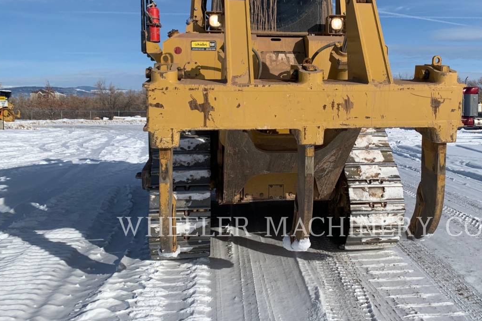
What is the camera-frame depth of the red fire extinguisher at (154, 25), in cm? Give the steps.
Opposite edges: (153, 3), (153, 42)
Physical size across the line of sight ≈ 39.9 cm
Size in pixels = 42 − 3 = 39 px
Focal length ≈ 440 px
Distance from the camera = focal length × physical size ÷ size in pixels = 440 × 39.9 ÷ 39 = 450.2 cm
